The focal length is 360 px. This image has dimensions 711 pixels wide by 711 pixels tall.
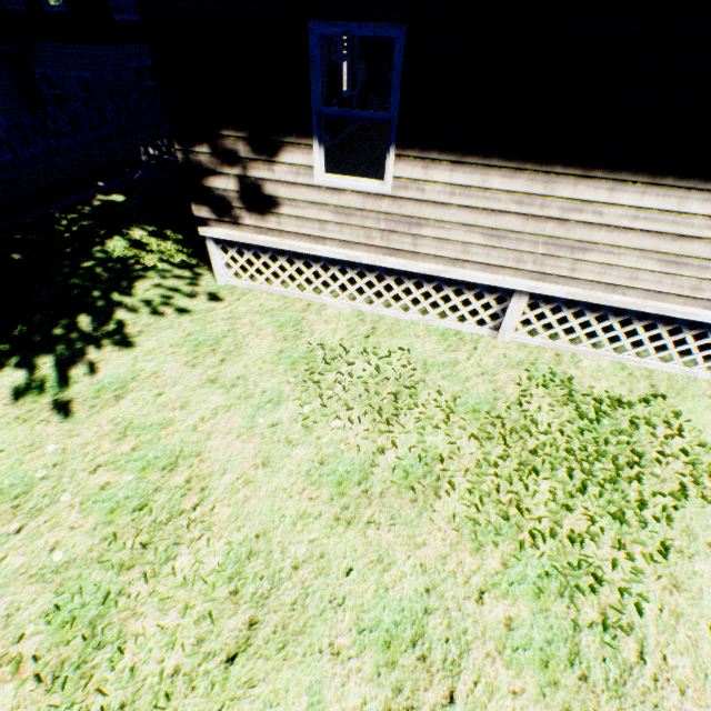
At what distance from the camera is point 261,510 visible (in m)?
3.53

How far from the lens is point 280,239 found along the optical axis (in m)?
5.48

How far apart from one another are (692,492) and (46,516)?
260 inches

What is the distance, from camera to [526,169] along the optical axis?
400cm

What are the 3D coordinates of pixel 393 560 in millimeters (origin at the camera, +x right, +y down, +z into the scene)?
(350, 1869, 3242)

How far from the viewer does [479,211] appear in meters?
4.43

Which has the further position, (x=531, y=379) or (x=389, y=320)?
(x=389, y=320)

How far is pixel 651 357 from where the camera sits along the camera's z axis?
202 inches

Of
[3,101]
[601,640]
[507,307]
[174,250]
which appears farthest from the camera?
[3,101]

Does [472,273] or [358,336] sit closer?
[472,273]

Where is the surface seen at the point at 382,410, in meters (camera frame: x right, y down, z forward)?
(0.34, 0.69, 4.46)

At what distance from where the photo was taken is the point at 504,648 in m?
2.81

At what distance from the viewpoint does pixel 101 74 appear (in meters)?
15.2

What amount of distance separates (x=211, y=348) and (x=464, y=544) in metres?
4.13

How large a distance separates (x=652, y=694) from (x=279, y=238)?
20.3 ft

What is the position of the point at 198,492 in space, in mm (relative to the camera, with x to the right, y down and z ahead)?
(-1612, 1407, 3645)

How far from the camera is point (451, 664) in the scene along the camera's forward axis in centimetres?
272

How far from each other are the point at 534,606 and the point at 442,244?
4075mm

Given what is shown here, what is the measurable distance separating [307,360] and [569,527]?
3615 millimetres

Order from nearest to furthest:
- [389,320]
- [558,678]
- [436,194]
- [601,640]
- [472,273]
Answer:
[558,678] → [601,640] → [436,194] → [472,273] → [389,320]

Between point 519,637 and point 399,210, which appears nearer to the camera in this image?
point 519,637

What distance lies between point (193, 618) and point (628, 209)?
587 cm

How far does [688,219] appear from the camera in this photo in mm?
3881
